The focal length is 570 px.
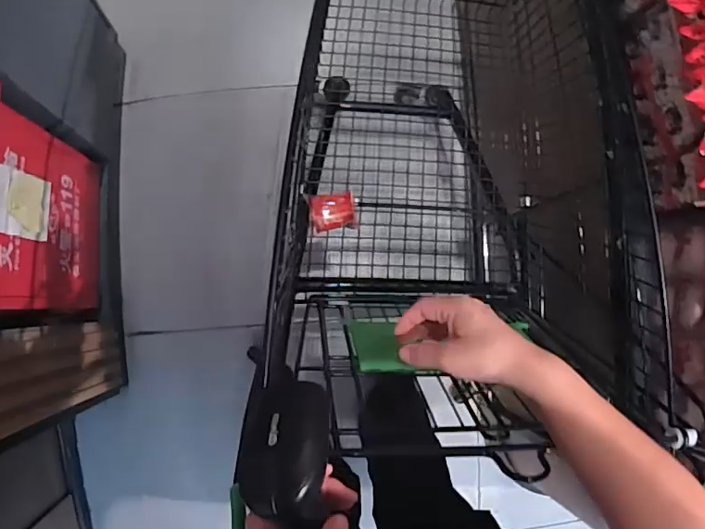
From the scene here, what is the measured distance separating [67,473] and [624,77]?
136.3 centimetres

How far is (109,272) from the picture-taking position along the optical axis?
122.6 cm

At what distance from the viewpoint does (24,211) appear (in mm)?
814

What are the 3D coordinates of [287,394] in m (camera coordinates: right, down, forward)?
(-0.047, 0.091, 0.396)

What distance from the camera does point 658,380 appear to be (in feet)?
2.109

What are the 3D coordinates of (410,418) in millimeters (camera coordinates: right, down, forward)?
(110, 294, 1064)

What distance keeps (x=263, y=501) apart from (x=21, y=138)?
765 mm

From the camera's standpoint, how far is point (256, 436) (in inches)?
15.04

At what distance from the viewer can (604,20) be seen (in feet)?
2.374

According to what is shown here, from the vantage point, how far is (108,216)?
3.969ft

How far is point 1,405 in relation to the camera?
2.118ft

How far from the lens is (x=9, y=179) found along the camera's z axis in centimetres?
76.6

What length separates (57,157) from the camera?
96.1 cm

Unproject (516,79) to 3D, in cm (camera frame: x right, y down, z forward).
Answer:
(27.6, -33.2, 93.5)
